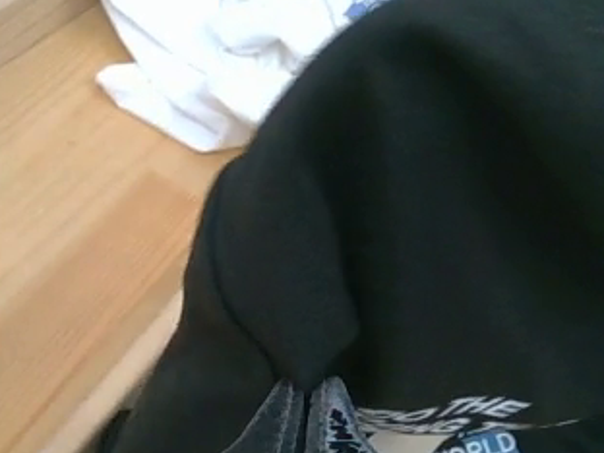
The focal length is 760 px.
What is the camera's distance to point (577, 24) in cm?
12.7

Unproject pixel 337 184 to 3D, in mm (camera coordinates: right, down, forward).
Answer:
(7, -8, 142)

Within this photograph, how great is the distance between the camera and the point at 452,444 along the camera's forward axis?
42.8cm

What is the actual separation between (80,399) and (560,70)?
349 mm

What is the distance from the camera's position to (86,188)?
496 millimetres

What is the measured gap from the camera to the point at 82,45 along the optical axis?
56.7 cm

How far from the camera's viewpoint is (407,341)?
0.150 meters

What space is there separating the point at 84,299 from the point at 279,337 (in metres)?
0.331

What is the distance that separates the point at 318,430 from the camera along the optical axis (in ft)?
0.367

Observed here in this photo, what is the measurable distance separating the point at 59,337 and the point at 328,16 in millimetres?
296

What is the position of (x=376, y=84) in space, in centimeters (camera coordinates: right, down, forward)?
(1.3, -2.5, 13.4)

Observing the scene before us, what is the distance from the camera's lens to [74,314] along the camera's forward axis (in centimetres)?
44.3

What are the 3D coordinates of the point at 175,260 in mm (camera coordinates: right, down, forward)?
(-80, 22, 485)

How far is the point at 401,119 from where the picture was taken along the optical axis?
0.135m

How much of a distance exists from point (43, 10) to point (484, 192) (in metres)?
0.479

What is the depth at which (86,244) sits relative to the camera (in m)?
0.472
